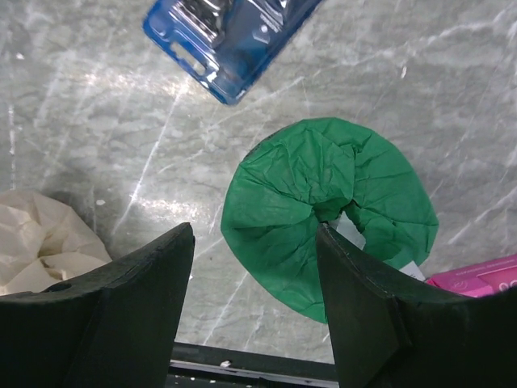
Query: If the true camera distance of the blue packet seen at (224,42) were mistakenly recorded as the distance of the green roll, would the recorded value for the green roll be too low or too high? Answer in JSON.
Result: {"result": "too high"}
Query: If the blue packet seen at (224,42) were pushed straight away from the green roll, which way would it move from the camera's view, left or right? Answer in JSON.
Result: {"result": "left"}
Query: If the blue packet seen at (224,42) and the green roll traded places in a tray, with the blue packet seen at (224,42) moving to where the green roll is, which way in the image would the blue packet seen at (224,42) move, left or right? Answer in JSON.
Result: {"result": "right"}
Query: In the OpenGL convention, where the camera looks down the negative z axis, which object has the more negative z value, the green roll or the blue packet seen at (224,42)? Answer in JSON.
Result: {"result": "the blue packet"}
